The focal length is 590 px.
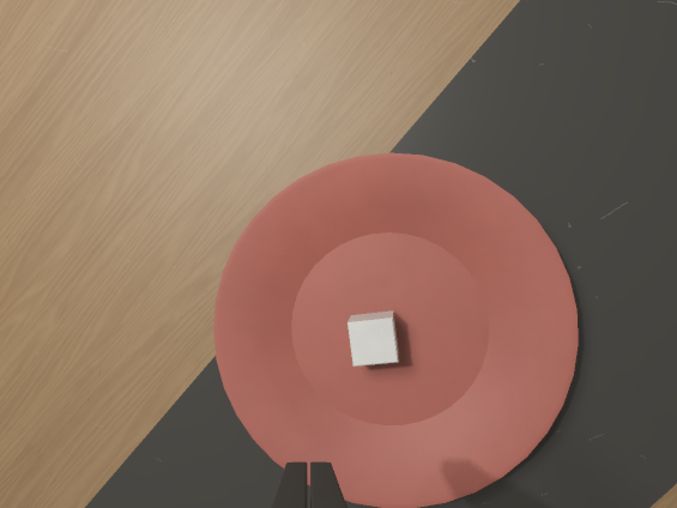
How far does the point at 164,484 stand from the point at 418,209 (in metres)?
0.227

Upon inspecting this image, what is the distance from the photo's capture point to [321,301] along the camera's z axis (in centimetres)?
33.5

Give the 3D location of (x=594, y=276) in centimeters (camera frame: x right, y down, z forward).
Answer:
(13.5, 1.2, 32.3)

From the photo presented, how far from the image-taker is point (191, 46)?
338mm

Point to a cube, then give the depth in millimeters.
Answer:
[373,338], 310 millimeters

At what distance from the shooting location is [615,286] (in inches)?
12.70

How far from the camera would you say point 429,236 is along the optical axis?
0.326m

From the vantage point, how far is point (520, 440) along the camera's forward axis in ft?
1.034

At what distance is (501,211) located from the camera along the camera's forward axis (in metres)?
0.309

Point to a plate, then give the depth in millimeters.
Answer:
(449, 318), 329 millimeters

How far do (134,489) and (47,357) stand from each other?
9.9 cm

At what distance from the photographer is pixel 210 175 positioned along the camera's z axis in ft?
1.121

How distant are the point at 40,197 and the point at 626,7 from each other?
13.38 inches

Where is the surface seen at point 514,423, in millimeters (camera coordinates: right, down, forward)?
(93, 90, 318)

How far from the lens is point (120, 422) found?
0.358 meters
